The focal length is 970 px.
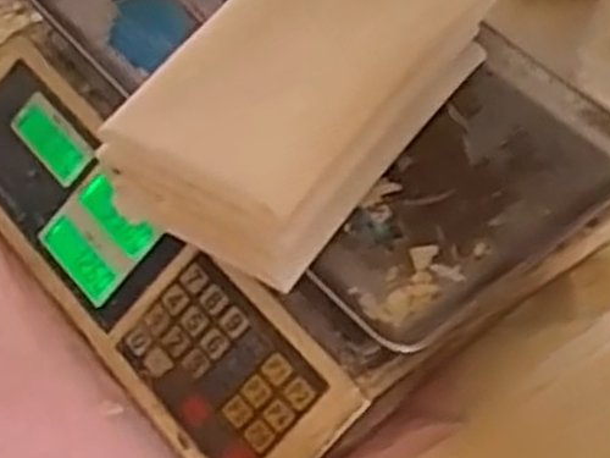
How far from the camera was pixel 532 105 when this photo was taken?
2.028 ft

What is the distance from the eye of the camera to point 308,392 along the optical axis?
1.676ft

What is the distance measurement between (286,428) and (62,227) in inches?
7.46

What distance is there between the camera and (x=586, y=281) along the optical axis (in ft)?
2.146

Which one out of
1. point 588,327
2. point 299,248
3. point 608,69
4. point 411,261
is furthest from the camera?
point 608,69

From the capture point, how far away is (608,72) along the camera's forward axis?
723mm

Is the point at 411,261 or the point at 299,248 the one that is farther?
the point at 411,261

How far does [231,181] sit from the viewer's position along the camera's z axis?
476 mm

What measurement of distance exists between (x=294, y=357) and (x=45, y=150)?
0.688 feet

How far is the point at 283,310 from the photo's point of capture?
522mm

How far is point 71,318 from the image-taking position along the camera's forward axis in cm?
56.5

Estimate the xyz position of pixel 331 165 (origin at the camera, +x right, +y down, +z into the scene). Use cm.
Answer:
(1.3, -3.1, 48.5)

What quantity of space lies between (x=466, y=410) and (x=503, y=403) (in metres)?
0.023

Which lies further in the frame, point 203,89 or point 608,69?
point 608,69

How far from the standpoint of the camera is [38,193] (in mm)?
596

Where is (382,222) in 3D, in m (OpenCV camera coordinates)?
(0.042, -0.003, 0.543)

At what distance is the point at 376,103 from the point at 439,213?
8.2 centimetres

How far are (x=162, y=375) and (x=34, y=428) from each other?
7.7cm

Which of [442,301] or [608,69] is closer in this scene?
[442,301]

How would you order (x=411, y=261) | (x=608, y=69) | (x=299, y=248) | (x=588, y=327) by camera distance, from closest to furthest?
1. (x=299, y=248)
2. (x=411, y=261)
3. (x=588, y=327)
4. (x=608, y=69)

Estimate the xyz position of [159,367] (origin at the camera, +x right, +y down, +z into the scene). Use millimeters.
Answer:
(-82, 78, 541)

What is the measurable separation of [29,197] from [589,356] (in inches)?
14.12

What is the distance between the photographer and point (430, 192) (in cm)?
56.6
